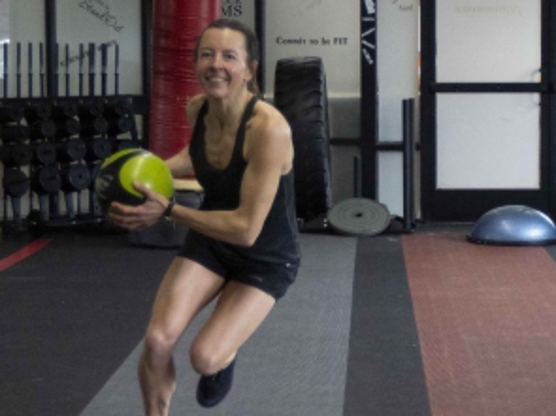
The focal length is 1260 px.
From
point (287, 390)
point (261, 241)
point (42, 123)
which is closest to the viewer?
point (261, 241)

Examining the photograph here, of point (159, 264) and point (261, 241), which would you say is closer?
point (261, 241)

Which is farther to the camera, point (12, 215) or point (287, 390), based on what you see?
point (12, 215)

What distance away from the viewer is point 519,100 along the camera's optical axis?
8650 millimetres

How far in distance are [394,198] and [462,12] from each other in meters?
1.37

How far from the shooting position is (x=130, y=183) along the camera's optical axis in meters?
3.13

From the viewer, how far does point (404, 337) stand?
17.2ft

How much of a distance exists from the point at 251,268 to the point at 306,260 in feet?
12.4

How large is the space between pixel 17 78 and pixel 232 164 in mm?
5437

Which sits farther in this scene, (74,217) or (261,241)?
(74,217)

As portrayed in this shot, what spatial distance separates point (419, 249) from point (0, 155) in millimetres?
2710

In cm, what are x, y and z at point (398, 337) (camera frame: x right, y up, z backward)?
(50, -54, -524)

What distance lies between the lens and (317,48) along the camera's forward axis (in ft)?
30.8

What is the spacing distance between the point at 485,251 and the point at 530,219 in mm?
445

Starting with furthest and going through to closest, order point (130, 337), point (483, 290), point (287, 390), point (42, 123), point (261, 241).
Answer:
point (42, 123)
point (483, 290)
point (130, 337)
point (287, 390)
point (261, 241)

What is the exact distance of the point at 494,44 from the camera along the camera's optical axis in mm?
8621

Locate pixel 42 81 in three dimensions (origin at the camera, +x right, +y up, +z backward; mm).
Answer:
(-1637, 878, -8762)

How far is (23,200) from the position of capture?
9155 millimetres

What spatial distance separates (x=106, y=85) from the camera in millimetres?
9016

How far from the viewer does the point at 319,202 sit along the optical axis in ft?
25.9

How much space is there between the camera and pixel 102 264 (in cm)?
715

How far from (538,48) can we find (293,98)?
75.4 inches

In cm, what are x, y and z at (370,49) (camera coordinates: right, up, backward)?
(63, 108, -860)
